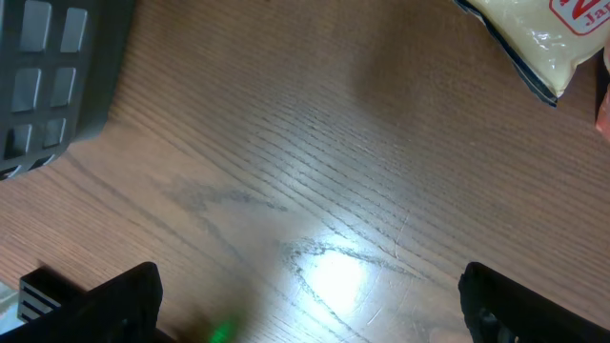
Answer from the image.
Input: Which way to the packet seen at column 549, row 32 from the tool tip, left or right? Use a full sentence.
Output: To reach the packet seen at column 549, row 32, the hand has to go right.
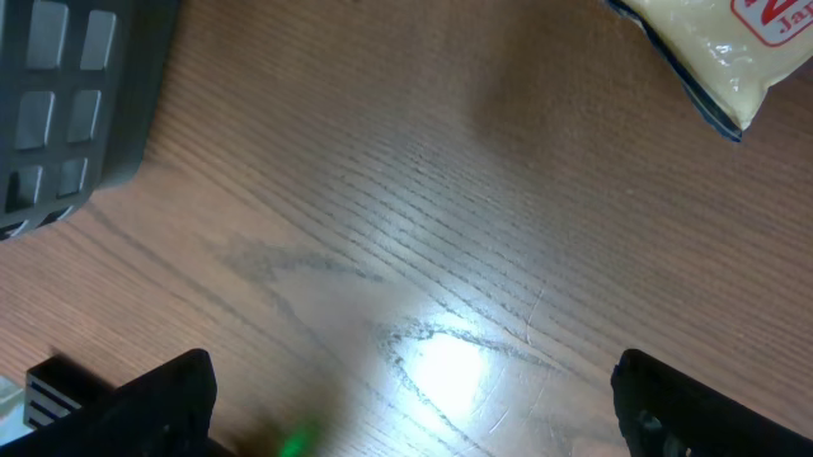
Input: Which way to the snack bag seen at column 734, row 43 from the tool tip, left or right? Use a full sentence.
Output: To reach the snack bag seen at column 734, row 43, the hand has to go right.
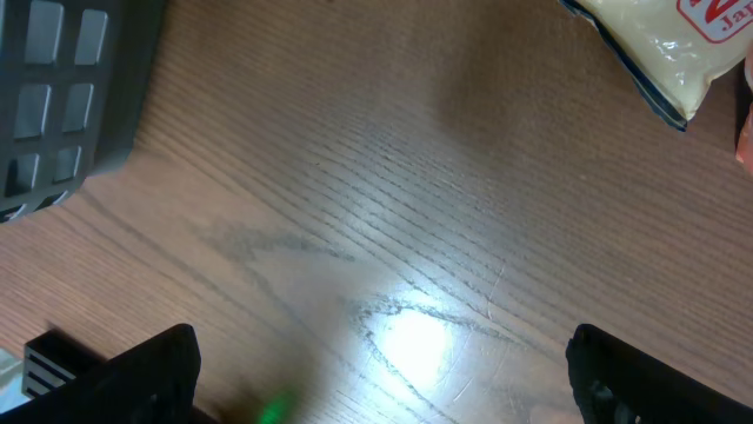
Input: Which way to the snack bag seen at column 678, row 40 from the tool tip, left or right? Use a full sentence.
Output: To reach the snack bag seen at column 678, row 40, the hand has to go right.
